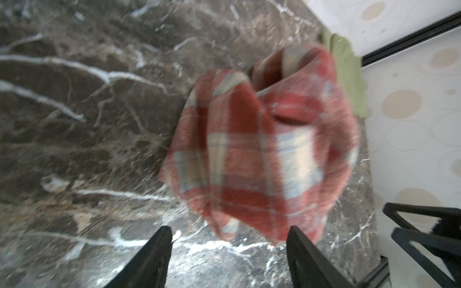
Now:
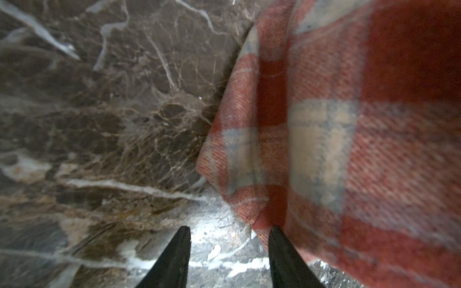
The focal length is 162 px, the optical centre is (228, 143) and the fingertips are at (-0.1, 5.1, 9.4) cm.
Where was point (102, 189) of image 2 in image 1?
[98, 195]
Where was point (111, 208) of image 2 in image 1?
[104, 206]
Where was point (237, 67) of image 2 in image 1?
[182, 115]
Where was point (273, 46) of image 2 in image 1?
[206, 99]
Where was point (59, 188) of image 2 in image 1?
[73, 195]
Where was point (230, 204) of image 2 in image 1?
[184, 200]
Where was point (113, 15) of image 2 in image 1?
[105, 95]
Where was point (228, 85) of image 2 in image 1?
[178, 125]
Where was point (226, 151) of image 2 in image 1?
[175, 165]
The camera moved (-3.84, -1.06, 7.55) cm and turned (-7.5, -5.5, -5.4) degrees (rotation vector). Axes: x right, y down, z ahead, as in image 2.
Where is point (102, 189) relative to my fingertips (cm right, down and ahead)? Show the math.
In image 1: (98, 195)
Lens distortion: small, but non-square pixels can throw off triangulation
Depth by eye ≈ 8.9 cm
Right of the camera = (x − centre x) × depth / focal length = (102 − 228) × 8.9 / 162 = -6.9 cm
Down from the camera = (y − centre y) × depth / focal length = (189 − 143) × 8.9 / 162 = 2.5 cm
From the fingertips = (right, down, depth) − fingertips = (-6.9, 2.5, 8.9) − (-0.1, 5.1, 9.4) = (-6.8, -2.6, -0.5) cm
Would the fingertips close on that exact spot? no
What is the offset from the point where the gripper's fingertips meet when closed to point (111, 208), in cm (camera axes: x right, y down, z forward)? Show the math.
In image 1: (104, 206)
Lens distortion: small
Corrected for the turn = (104, 206) rotated by (7.5, 5.5, 5.4) degrees = (127, 170)
Parallax in y = 170 − 208 = -38 px
Pixels from centre = 170 − 143 = 27 px
Depth = (focal length × move down − pixels from centre × move ahead) / parallax = (162 × (-1.06) − 27 × 7.55) / (-38) = (-171.72 − 203.85) / (-38) = -375.57 / (-38) = 9.9 cm
Right of the camera ≈ -7.2 cm
Down from the camera ≈ 3.7 cm
From the fingertips = (right, down, depth) − fingertips = (-7.2, 3.7, 9.9) − (-0.1, 5.1, 9.4) = (-7.1, -1.4, 0.5) cm
Would the fingertips close on that exact spot? no
